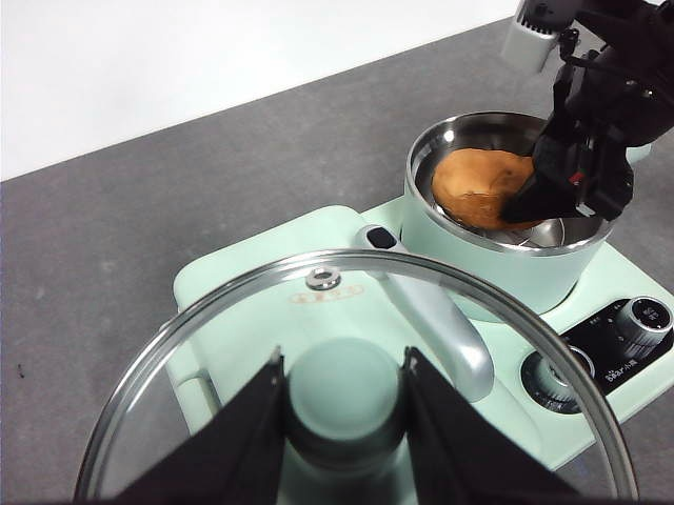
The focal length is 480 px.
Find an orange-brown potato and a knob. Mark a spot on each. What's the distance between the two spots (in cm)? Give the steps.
Orange-brown potato: at (476, 181), depth ≈ 36.2 cm
Knob: at (645, 320), depth ≈ 35.8 cm
Offset in the image plane ≈ 16.2 cm
Depth offset = 36.2 − 35.8 = 0.4 cm
Total distance = √(offset in the image plane² + depth offset²) = √(16.2² + 0.4²) = 16.2 cm
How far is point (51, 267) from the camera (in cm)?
48.5
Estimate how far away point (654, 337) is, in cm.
35.3
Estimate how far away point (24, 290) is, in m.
0.47
